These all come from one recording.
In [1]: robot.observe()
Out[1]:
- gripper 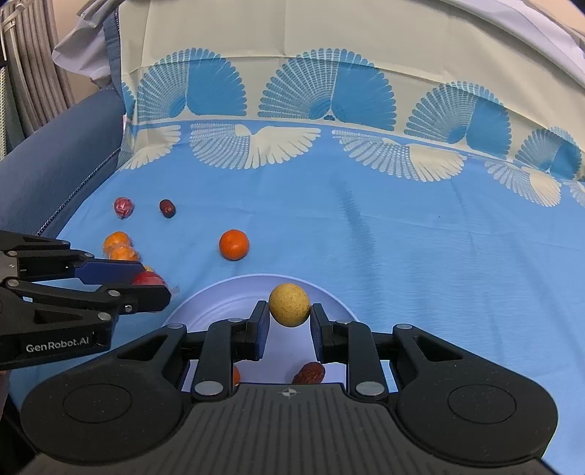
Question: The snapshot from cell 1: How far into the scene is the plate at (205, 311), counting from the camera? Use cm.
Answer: 26.1

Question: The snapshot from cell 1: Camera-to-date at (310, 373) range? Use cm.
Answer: 20.5

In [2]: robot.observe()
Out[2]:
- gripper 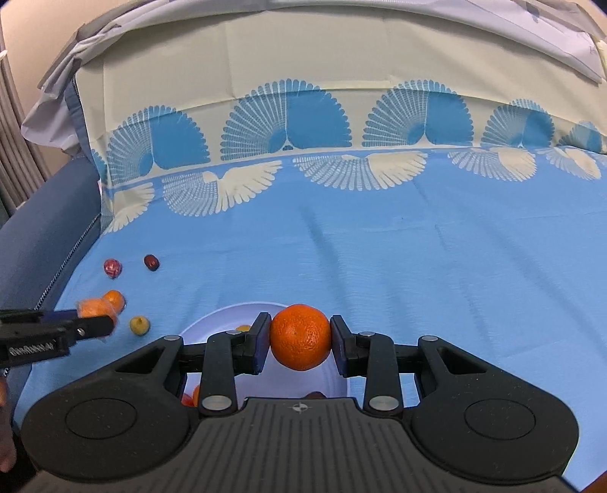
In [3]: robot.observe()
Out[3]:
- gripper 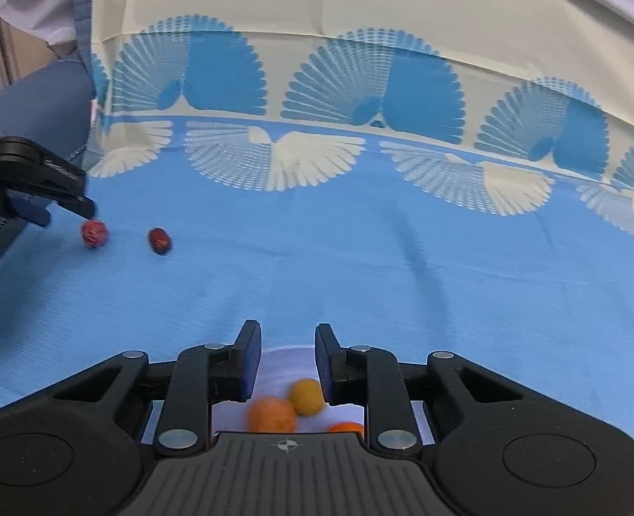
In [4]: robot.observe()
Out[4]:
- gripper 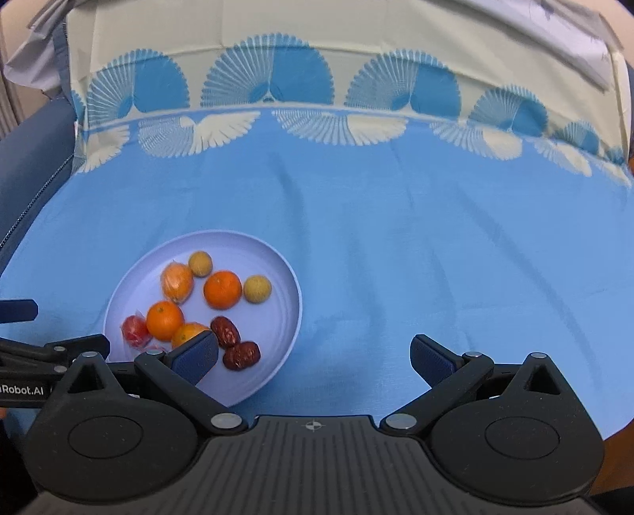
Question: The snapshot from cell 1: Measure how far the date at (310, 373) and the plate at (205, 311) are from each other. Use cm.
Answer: 12.2

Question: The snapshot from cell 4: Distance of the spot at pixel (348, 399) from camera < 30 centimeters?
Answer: yes

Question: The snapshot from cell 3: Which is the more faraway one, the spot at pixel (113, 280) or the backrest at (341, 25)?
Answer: backrest at (341, 25)

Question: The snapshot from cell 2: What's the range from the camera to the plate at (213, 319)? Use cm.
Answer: 30.3

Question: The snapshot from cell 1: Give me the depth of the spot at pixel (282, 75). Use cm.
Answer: 46.0

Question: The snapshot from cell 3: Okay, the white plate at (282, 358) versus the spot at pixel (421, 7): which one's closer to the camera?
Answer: white plate at (282, 358)

